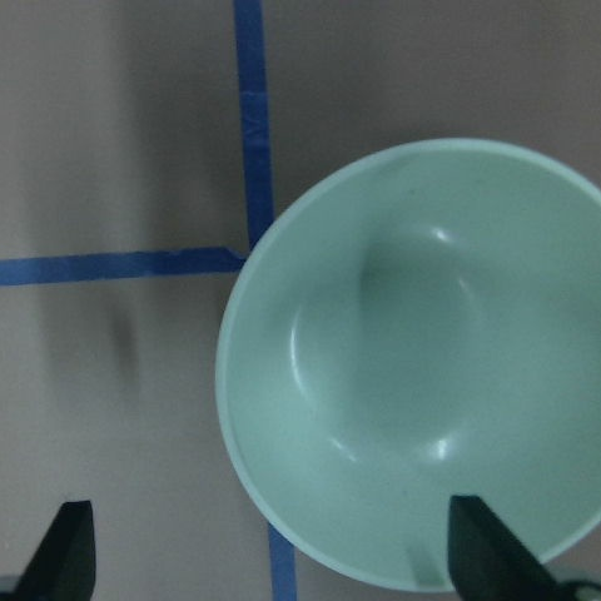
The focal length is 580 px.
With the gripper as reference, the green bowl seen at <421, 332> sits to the right.
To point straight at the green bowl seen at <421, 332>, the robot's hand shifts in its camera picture up.
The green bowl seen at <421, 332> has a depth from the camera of two hundred eighteen millimetres.
